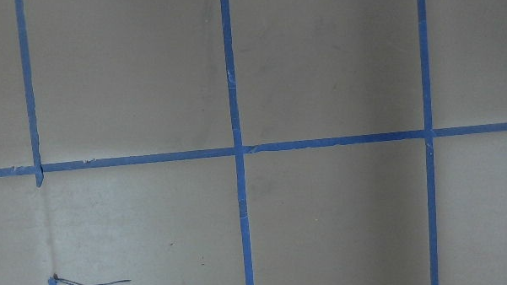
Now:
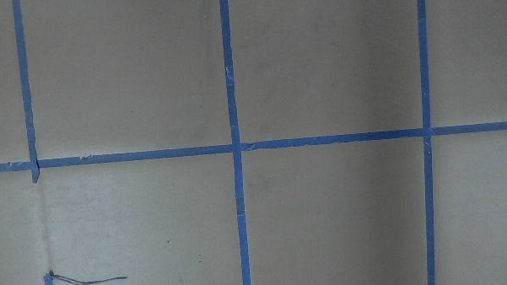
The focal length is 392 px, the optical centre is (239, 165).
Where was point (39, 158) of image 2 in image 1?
[42, 162]
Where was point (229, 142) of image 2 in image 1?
[231, 144]
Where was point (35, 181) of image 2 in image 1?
[39, 185]
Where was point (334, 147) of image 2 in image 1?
[336, 149]
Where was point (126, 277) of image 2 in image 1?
[130, 280]
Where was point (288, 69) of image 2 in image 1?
[290, 72]
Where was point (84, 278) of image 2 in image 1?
[88, 281]
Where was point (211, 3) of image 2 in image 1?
[212, 8]
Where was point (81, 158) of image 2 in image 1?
[84, 162]
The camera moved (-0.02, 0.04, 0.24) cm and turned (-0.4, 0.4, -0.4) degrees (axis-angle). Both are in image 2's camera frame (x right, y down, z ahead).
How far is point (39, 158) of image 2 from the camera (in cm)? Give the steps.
In image 1: (42, 162)
Lens distortion: small
Corrected for the turn = (42, 162) rotated by (0.4, -0.4, 0.4) degrees = (39, 158)
Shift in x = 39 - 39 = 0 px, too small to triangulate
Depth by eye ≈ 47.7 cm
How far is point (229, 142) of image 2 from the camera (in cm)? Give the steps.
In image 1: (231, 144)
Lens distortion: small
Corrected for the turn = (231, 144) rotated by (0.4, -0.4, 0.4) degrees = (228, 141)
Shift in x = 228 - 229 = -1 px, too small to triangulate
Depth by eye ≈ 48.3 cm
